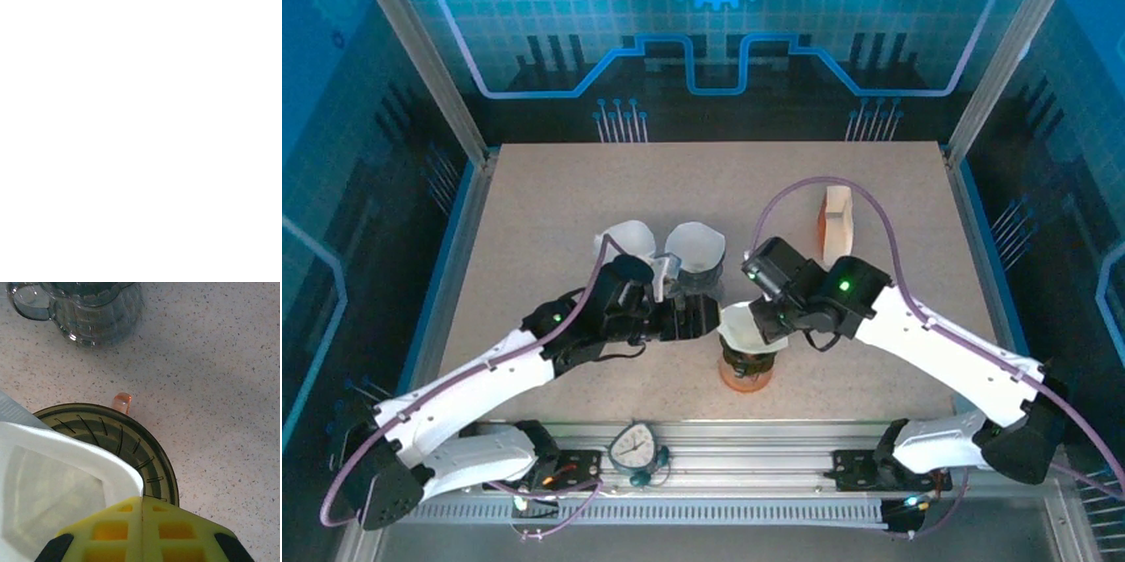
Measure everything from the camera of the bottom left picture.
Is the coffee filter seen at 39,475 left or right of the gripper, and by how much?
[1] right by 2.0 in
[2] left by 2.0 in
[2]
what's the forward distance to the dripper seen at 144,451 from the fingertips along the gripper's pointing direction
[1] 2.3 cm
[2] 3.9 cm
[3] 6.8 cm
[2]
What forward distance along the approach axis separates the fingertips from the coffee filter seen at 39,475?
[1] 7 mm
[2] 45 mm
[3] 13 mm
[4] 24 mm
[4]
